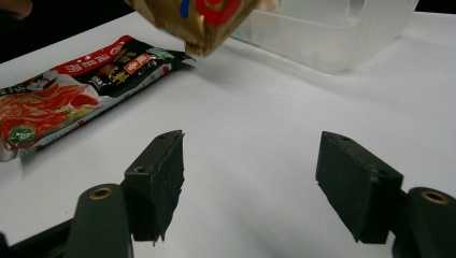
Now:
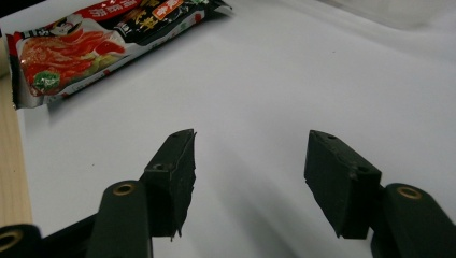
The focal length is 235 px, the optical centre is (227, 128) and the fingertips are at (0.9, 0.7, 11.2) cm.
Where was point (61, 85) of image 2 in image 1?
[36, 138]
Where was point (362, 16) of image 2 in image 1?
[302, 64]
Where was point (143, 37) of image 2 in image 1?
[115, 89]
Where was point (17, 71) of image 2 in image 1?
out of view
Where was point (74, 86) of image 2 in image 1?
[49, 138]
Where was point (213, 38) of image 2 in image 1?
[180, 86]
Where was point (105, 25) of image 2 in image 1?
[80, 79]
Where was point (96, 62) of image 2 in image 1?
[70, 115]
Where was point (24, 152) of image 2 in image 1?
out of view
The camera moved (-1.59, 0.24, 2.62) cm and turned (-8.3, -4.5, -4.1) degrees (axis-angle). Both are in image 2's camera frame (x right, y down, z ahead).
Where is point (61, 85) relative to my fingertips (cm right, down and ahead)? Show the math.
In image 1: (36, 138)
Lens distortion: small
Corrected for the turn = (36, 138) rotated by (8.3, 4.5, 4.1) degrees = (64, 92)
Parallax in y = 92 − 85 = 7 px, too small to triangulate
Depth ≈ 21.3 cm
Right of the camera ≈ -15.3 cm
Down from the camera ≈ -4.0 cm
Offset = (right, down, depth) − fingertips = (-15.3, -4.0, 21.3) − (0.9, 0.7, 11.2) = (-16.2, -4.7, 10.1) cm
Would closing now pinch that exact spot? no
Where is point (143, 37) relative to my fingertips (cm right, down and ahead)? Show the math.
In image 1: (115, 89)
Lens distortion: small, but the shift is too small to rely on once the turn is undone
Depth ≈ 23.8 cm
Right of the camera ≈ -8.6 cm
Down from the camera ≈ -9.4 cm
Offset = (right, down, depth) − fingertips = (-8.6, -9.4, 23.8) − (0.9, 0.7, 11.2) = (-9.5, -10.1, 12.6) cm
Would closing now pinch that exact spot? no
